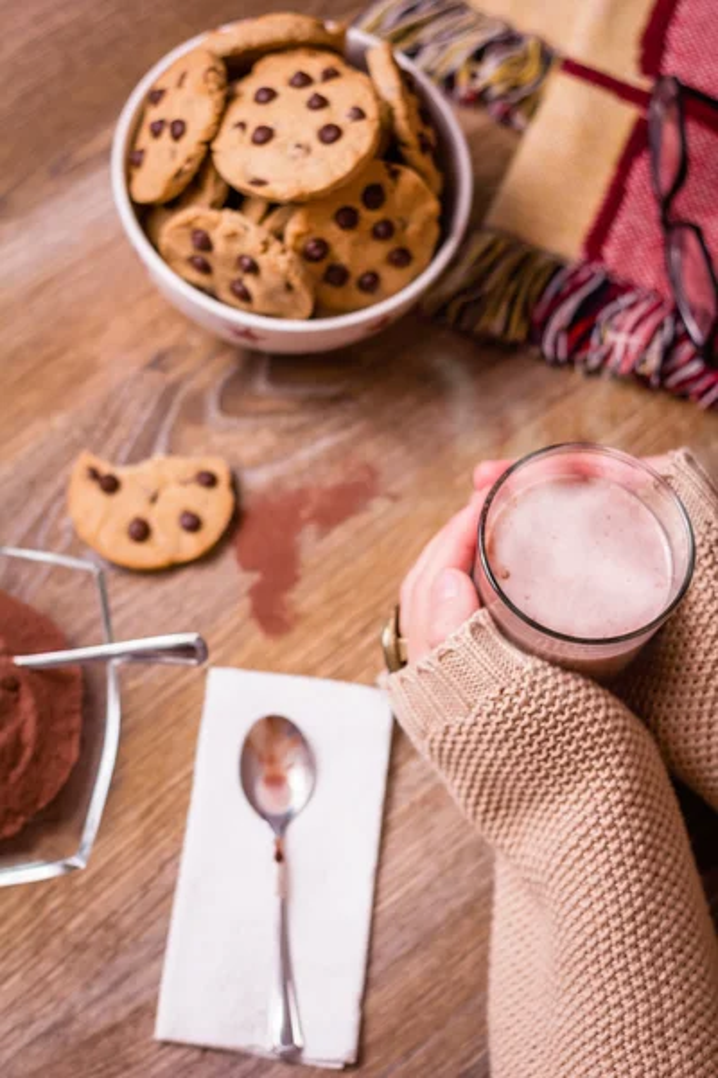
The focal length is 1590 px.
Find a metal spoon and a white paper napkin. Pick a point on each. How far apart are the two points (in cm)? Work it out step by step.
Metal spoon: at (279, 805), depth ≈ 67.3 cm
White paper napkin: at (246, 872), depth ≈ 66.7 cm
Difference across the image ≈ 3.0 cm
Depth difference = 67.3 − 66.7 = 0.6 cm
Distance = √(difference across the image² + depth difference²) = √(3.0² + 0.6²) = 3.1 cm
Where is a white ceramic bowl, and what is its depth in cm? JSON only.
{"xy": [295, 327], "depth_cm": 67.2}
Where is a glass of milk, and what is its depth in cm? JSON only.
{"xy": [582, 556], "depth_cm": 59.7}
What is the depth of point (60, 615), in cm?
69.5
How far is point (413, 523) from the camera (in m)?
0.72
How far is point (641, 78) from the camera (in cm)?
77.4
